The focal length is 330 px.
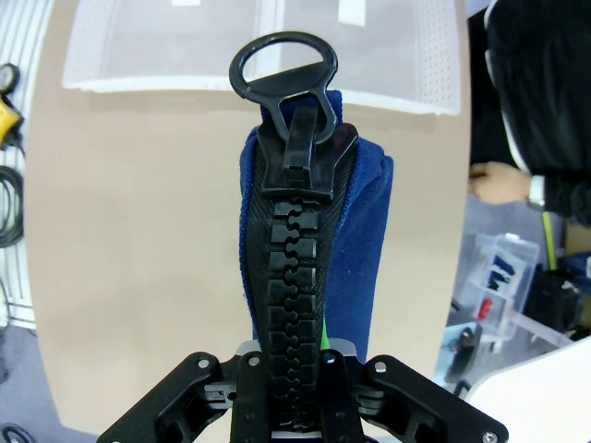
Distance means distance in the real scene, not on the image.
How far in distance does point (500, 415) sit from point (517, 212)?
134.9cm

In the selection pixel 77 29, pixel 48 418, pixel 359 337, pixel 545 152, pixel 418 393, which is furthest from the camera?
pixel 48 418

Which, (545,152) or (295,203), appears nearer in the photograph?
(295,203)

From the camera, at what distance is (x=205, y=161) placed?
36.7 centimetres

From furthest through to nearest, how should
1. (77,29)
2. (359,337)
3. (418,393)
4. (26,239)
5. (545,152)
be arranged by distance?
(545,152) → (26,239) → (77,29) → (359,337) → (418,393)

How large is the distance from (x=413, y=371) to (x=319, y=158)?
72mm

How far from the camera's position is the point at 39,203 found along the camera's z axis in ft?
1.098

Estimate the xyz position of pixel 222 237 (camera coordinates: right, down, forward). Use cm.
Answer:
(-8.5, 1.0, 38.3)

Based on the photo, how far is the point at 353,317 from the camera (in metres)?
0.143

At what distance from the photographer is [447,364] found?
104.4cm

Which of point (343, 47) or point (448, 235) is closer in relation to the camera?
point (343, 47)

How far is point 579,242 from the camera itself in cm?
150.7

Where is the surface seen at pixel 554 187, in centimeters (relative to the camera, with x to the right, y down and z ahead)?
(41.7, -6.6, 42.4)

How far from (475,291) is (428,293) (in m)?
1.290

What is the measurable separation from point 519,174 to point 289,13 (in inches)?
17.62

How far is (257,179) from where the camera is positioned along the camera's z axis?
0.098 meters

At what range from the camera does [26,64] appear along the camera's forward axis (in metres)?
0.406

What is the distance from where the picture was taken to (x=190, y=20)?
33.5cm

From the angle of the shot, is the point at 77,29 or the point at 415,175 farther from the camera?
the point at 415,175

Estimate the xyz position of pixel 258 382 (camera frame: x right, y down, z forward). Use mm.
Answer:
(-11, 46, 92)

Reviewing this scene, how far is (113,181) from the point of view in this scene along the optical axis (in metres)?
0.351

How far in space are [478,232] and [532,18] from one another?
4.307 ft

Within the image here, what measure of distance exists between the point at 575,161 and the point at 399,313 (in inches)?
14.12
